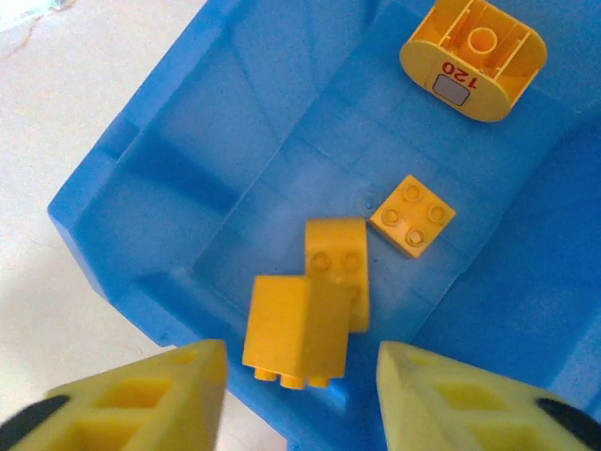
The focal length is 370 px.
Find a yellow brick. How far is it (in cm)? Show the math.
Position in the image: (414, 215)
Endpoints: (391, 241), (432, 193)
Apparent size = sqrt((432 - 391)^2 + (241 - 193)^2) = 63 px
True size: about 3.2 cm
Distance from the camera = focal length * true size / apparent size = 370 * 3.2 / 63 = 18.8 cm
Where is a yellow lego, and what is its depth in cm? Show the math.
Position in the image: (472, 55)
Endpoints: (422, 21), (524, 90)
Apparent size = sqrt((524 - 422)^2 + (90 - 21)^2) = 123 px
True size: about 6.2 cm
Distance from the camera = focal length * true size / apparent size = 370 * 6.2 / 123 = 18.7 cm
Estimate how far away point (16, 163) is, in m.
0.237
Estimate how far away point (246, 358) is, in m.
0.143
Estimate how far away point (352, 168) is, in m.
0.213
